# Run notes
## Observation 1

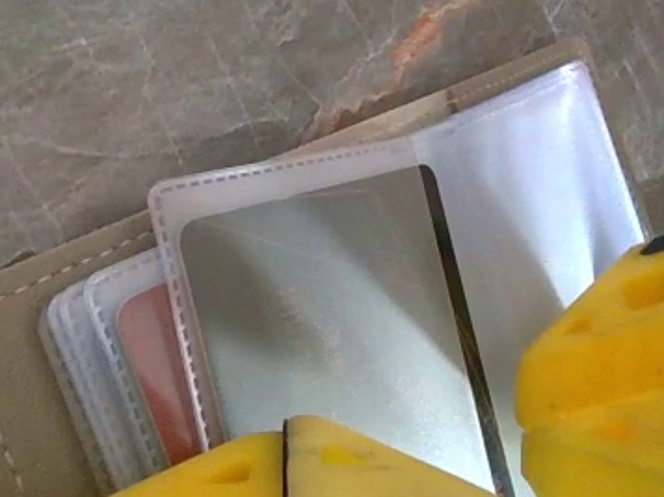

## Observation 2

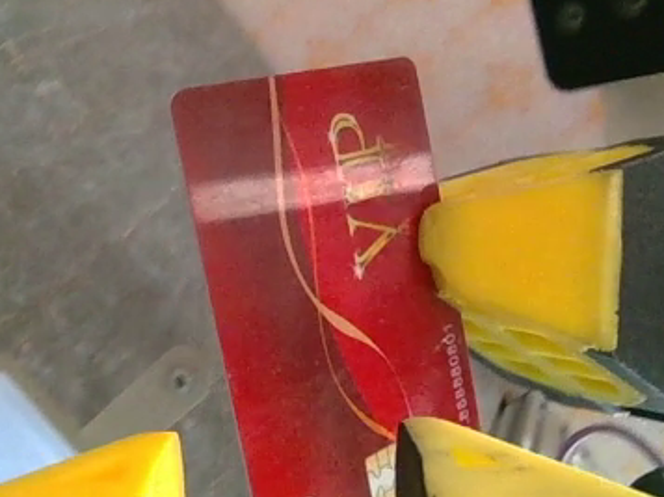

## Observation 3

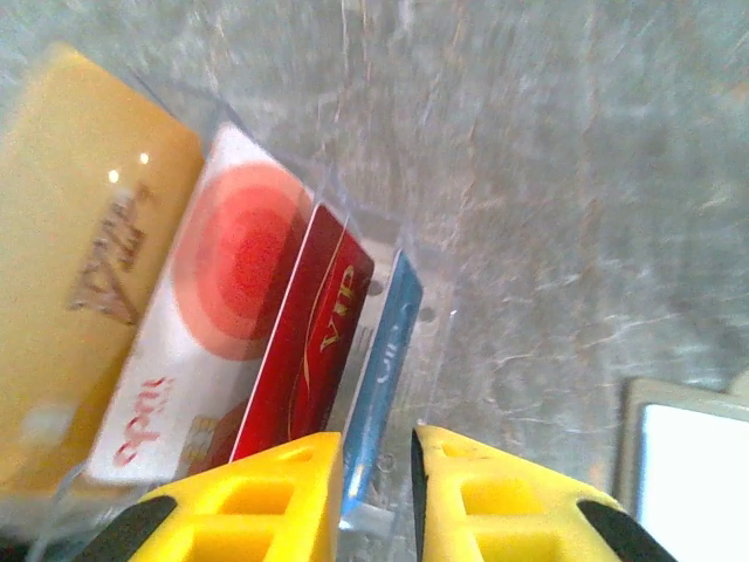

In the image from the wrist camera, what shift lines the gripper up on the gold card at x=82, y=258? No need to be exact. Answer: 0.06 m left / 0.04 m up
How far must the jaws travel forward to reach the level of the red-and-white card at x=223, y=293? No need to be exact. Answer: 0.03 m
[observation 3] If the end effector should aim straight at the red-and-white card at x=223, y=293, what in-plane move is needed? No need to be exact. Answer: 0.04 m left / 0.02 m up
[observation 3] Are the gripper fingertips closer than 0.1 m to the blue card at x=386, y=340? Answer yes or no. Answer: yes
